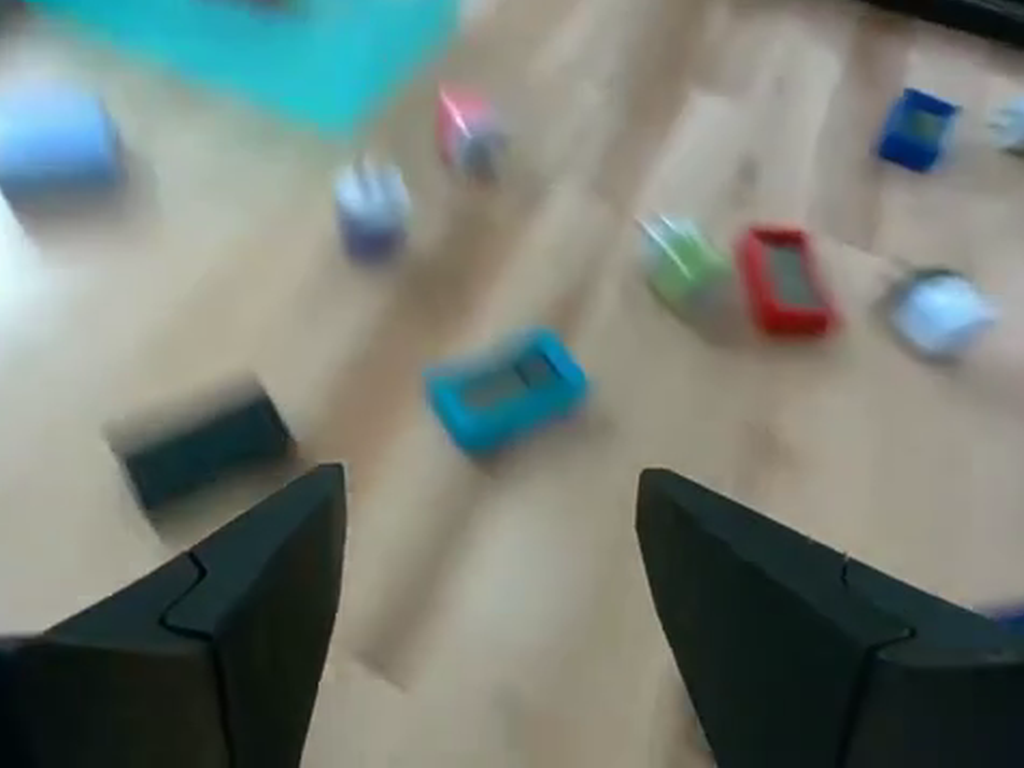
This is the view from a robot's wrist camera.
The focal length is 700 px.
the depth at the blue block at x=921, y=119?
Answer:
It's 48.7 cm away.
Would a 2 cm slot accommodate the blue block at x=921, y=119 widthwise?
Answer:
No.
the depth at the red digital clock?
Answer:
Its depth is about 39.3 cm.
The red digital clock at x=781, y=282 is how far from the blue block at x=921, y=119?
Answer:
~21.9 cm
